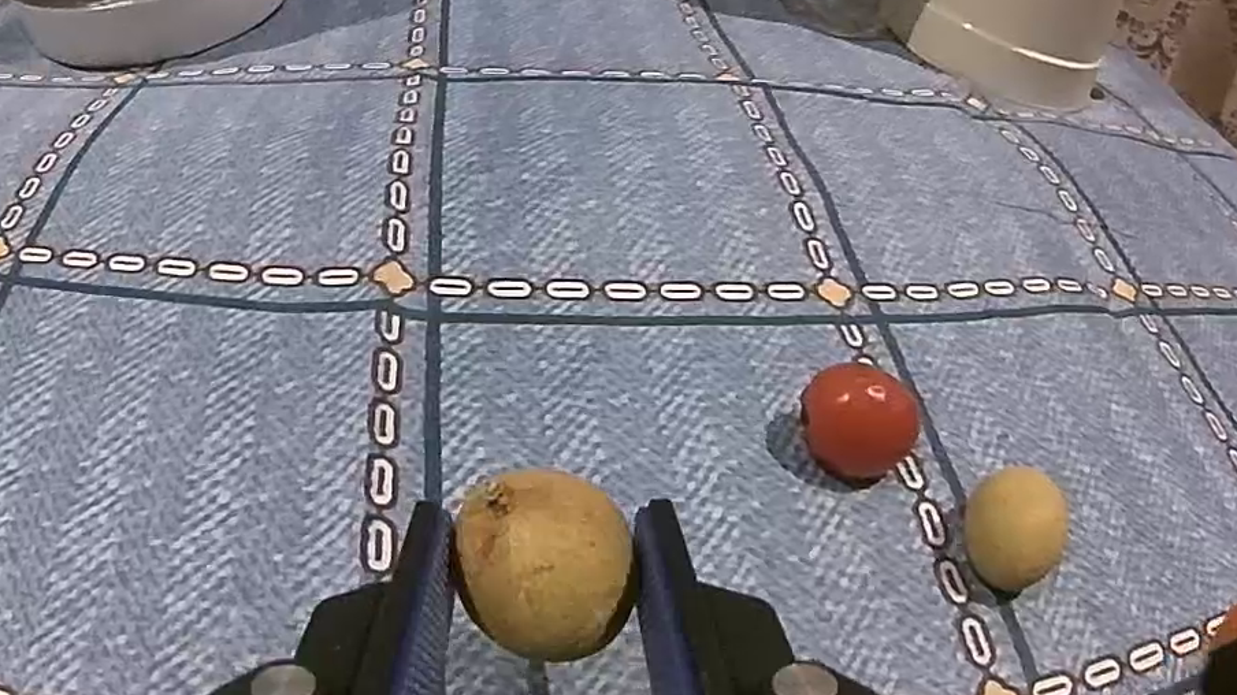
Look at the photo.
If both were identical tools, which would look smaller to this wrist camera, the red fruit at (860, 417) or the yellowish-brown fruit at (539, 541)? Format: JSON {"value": "the red fruit"}
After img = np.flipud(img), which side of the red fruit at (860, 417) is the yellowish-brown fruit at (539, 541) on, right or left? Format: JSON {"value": "left"}
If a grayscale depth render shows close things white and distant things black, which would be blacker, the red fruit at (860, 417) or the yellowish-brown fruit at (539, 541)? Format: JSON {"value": "the red fruit"}
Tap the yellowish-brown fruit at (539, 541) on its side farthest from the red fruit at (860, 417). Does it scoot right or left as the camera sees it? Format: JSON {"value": "right"}
